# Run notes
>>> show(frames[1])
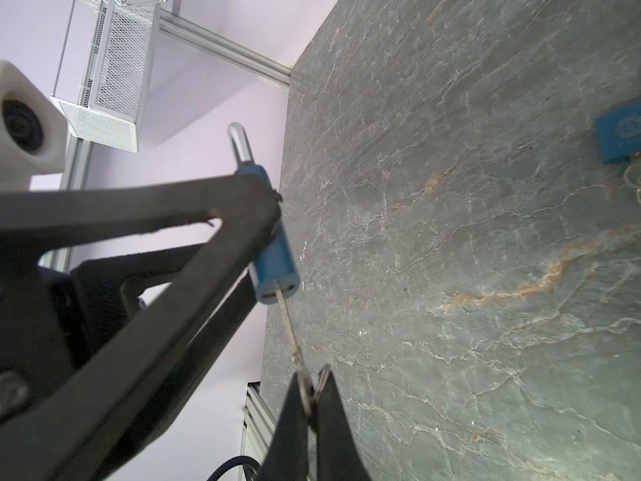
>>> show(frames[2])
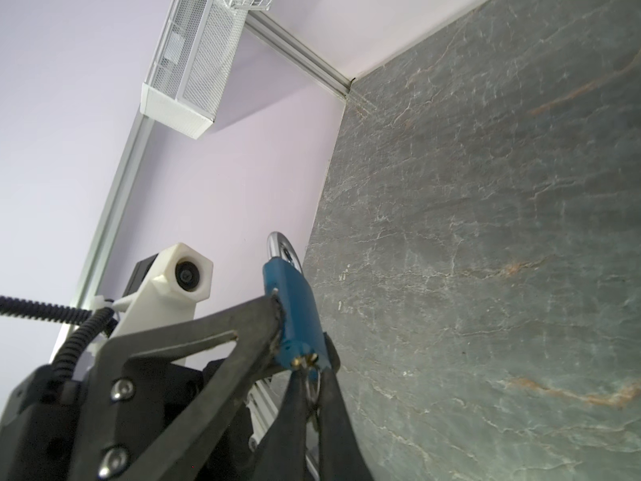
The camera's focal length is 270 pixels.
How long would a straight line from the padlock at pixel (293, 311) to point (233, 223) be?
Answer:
Best guess: 529 mm.
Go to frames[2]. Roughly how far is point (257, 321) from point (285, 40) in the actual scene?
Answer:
That's roughly 694 mm.
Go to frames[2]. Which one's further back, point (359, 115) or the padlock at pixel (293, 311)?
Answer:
That would be point (359, 115).
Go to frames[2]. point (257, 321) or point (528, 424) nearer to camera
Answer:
Looks like point (257, 321).
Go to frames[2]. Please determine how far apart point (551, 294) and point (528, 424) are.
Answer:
Estimated: 110 mm.
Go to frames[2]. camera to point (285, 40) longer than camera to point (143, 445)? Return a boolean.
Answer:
True
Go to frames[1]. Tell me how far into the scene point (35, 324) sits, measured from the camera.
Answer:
59 mm.
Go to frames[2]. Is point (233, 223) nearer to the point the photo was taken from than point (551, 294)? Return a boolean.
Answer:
False
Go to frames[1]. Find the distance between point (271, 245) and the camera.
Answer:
I'd estimate 81 mm.
